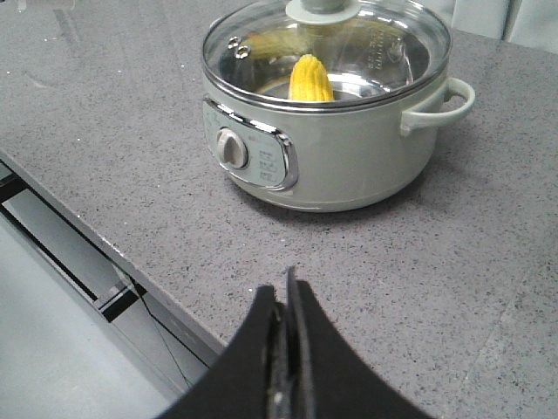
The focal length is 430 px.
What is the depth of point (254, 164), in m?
0.388
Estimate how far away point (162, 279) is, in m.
0.399
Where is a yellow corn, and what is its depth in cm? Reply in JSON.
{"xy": [310, 85], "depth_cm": 45.0}
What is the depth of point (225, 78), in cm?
42.5
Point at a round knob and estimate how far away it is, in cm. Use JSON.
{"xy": [231, 147], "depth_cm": 39.5}
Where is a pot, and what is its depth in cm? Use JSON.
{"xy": [342, 153], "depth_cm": 36.2}
